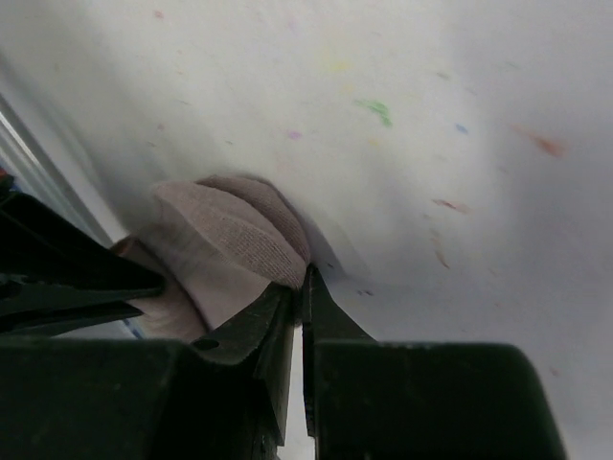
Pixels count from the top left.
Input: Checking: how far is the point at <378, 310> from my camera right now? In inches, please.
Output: 5.5 inches.
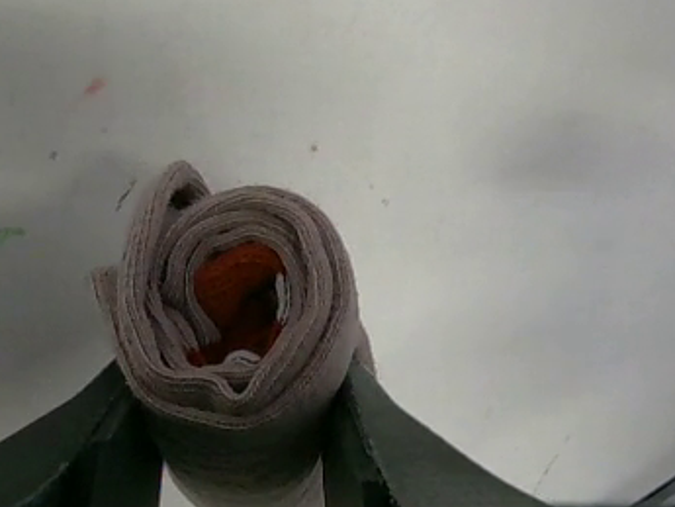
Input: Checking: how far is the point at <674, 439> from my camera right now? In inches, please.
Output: 21.7 inches.
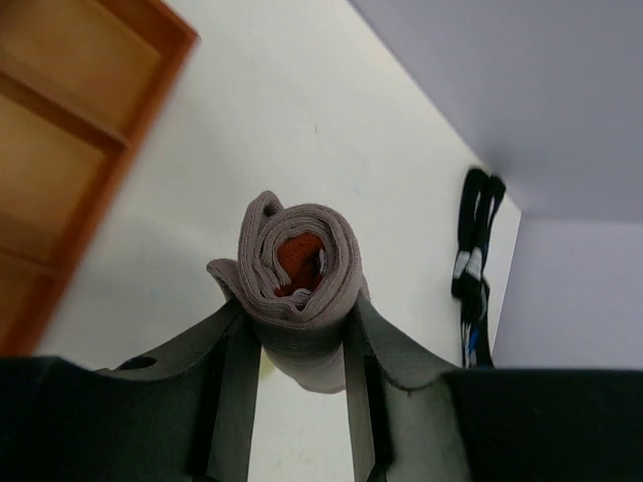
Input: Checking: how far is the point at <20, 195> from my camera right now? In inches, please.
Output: 9.1 inches.
